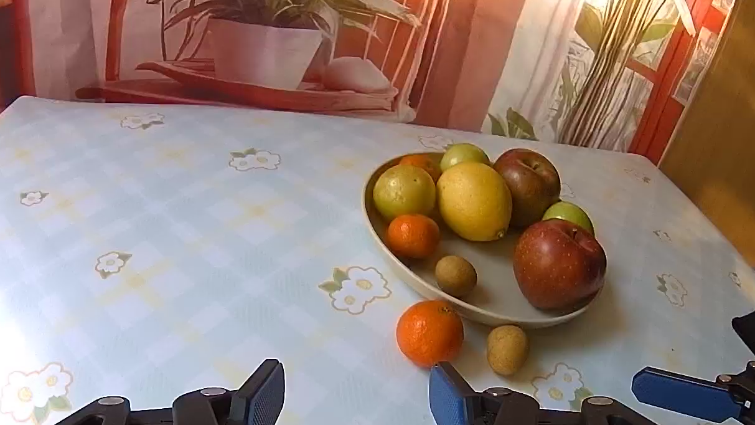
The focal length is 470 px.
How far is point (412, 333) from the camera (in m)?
0.249
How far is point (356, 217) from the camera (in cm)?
35.6
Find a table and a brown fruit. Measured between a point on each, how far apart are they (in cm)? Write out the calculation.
Table: at (127, 238), depth ≈ 29.4 cm
Brown fruit: at (507, 348), depth ≈ 25.5 cm
Difference in the image plane ≈ 25.2 cm
Depth difference = 29.4 − 25.5 = 3.9 cm
Distance = √(difference in the image plane² + depth difference²) = √(25.2² + 3.9²) = 25.5 cm
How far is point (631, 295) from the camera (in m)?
0.348
